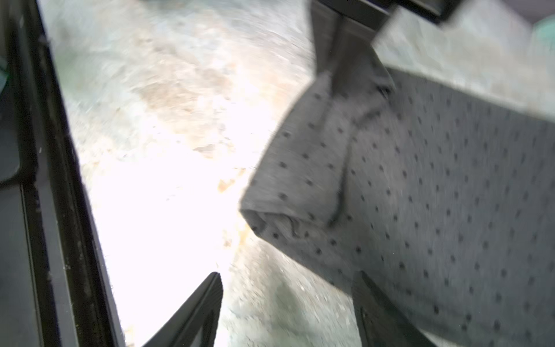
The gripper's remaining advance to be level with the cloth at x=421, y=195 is 0.10 m.
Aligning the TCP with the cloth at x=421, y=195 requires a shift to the right.
